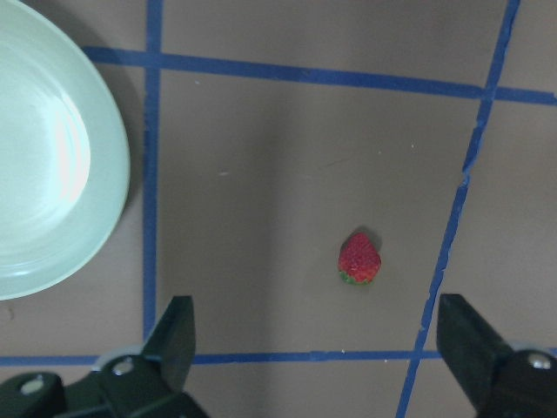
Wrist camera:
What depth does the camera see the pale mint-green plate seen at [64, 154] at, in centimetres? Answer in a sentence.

The pale mint-green plate has a depth from the camera of 26.5cm.

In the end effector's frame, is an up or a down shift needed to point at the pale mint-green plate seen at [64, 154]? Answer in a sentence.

For pointing at the pale mint-green plate seen at [64, 154], the required vertical shift in the gripper's frame is up.

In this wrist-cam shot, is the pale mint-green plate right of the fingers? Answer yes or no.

no

